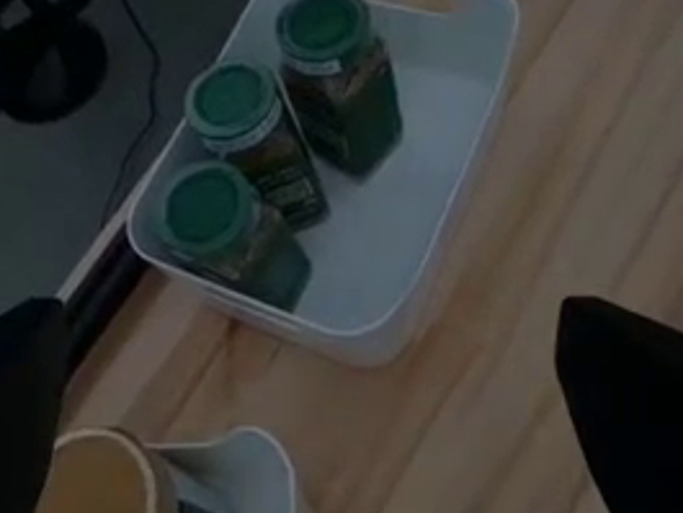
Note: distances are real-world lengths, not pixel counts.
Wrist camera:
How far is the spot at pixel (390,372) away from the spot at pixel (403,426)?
2.7 cm
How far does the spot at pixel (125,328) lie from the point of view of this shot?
46.0 cm
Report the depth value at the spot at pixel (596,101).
46.9 cm
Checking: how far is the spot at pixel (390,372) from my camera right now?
42.6 cm
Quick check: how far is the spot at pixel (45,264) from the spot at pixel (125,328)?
108.2 cm
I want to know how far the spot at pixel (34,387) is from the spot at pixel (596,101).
42.9 cm
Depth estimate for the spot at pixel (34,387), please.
8.9 cm
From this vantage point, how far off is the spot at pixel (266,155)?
38.5 cm
